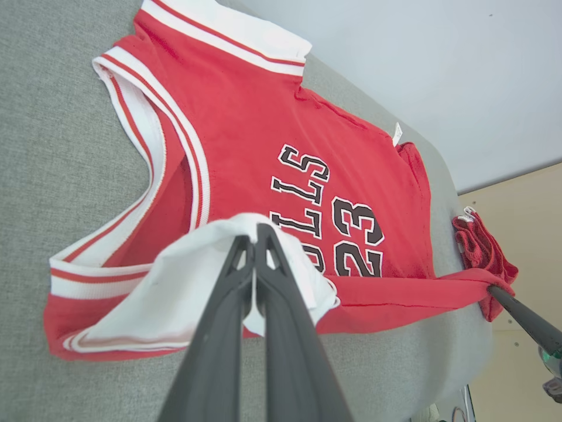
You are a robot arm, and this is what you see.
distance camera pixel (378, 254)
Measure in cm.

31.4

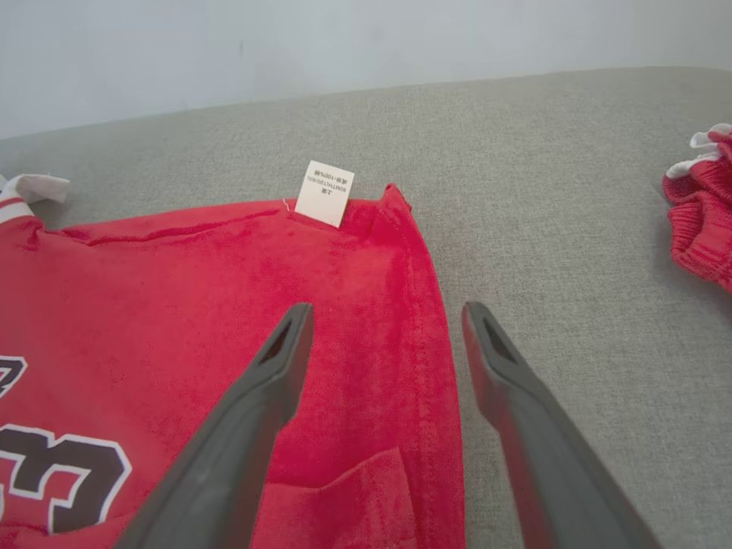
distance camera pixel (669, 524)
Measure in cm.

12.1

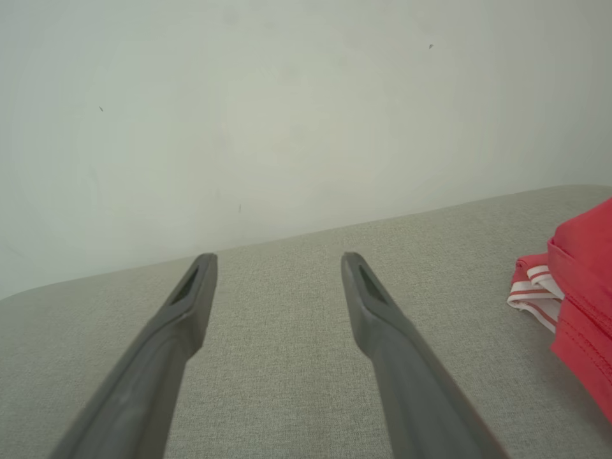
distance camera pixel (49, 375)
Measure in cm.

29.7

